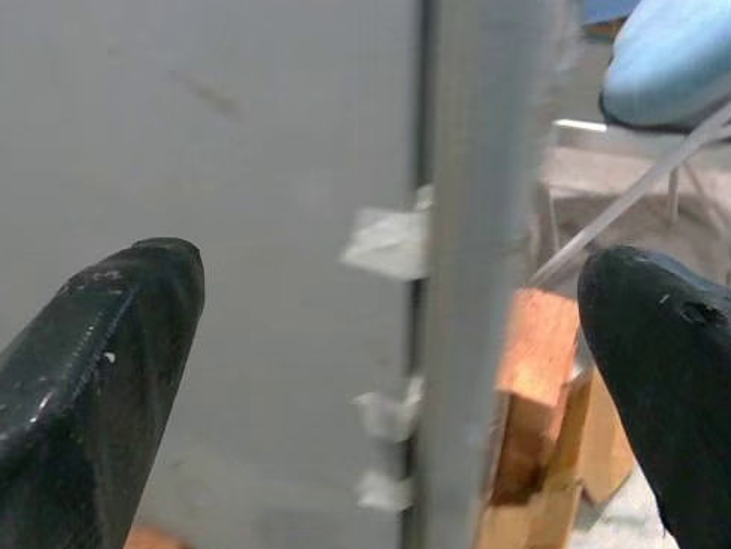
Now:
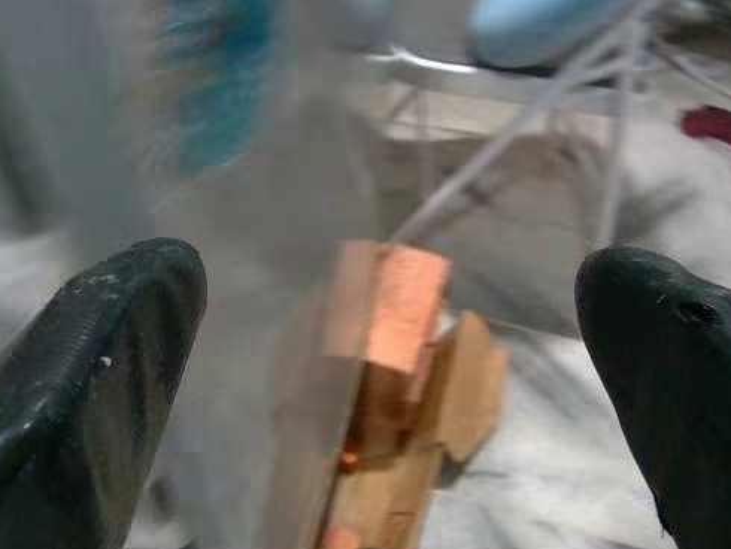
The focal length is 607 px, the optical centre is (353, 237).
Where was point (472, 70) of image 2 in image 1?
[602, 128]
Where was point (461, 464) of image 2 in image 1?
[599, 508]
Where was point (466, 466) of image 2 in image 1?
[603, 510]
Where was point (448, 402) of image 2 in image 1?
[584, 443]
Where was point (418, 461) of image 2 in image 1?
[555, 498]
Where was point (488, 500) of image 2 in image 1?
[624, 546]
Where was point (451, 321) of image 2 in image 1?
[583, 365]
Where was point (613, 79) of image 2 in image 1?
out of view
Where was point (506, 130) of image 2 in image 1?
[635, 189]
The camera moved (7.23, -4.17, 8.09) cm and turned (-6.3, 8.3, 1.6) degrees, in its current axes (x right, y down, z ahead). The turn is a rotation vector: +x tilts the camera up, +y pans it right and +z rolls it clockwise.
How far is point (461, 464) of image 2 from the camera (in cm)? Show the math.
Same point in image 1: (599, 508)
Lens distortion: small
Corrected for the turn = (599, 508) rotated by (6.3, -8.3, -1.6) degrees = (500, 416)
Parallax in y = 416 - 464 = -48 px
Pixels from centre = 416 - 237 = 179 px
Depth = (focal length · move down - pixels from centre · move ahead) / parallax = (607 · (-4.17) - 179 · 8.09) / (-48) = (-2531.19 - 1448.11) / (-48) = -3979.3 / (-48) = 82.9 cm
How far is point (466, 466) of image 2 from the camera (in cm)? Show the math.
Same point in image 1: (603, 510)
Lens distortion: small
Corrected for the turn = (603, 510) rotated by (6.3, -8.3, -1.6) degrees = (503, 418)
Parallax in y = 418 - 466 = -48 px
Pixels from centre = 418 - 237 = 181 px
Depth = (focal length · move down - pixels from centre · move ahead) / parallax = (607 · (-4.17) - 181 · 8.09) / (-48) = (-2531.19 - 1464.29) / (-48) = -3995.48 / (-48) = 83.2 cm
